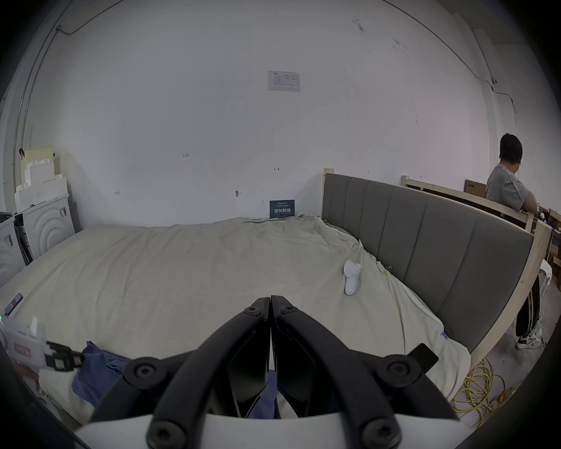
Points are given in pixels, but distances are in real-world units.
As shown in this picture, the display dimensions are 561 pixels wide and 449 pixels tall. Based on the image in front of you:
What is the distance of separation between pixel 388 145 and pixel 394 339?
1.466 m

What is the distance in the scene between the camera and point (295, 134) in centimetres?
110.6

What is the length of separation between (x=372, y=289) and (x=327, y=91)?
50.60 inches

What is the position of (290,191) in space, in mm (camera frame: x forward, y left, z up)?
(1232, -72, 230)

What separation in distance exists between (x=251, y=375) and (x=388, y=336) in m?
0.425

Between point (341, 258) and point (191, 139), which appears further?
point (191, 139)

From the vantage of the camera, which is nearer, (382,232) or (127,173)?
(382,232)

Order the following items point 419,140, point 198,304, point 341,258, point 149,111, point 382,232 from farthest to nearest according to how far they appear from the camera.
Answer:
point 419,140 > point 149,111 > point 341,258 > point 382,232 > point 198,304

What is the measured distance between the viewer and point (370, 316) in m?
0.394

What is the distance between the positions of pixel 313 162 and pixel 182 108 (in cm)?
99.3

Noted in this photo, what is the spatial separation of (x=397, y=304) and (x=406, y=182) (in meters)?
1.355

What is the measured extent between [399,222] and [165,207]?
4.472ft

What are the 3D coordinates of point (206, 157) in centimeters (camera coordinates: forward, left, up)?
(105.5, 48.7, 44.0)

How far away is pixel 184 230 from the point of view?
984mm

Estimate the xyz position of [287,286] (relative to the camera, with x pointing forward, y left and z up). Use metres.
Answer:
(0.527, -0.023, -0.191)

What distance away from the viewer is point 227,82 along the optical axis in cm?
90.5

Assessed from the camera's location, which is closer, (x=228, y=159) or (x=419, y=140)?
(x=228, y=159)

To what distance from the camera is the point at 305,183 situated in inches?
48.54

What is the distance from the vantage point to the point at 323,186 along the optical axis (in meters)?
1.164

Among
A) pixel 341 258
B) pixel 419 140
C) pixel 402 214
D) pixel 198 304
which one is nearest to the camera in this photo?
pixel 198 304

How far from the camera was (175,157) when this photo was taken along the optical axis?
3.314ft

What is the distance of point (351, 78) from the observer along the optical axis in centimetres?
100.3

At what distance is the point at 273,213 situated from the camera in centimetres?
125.9
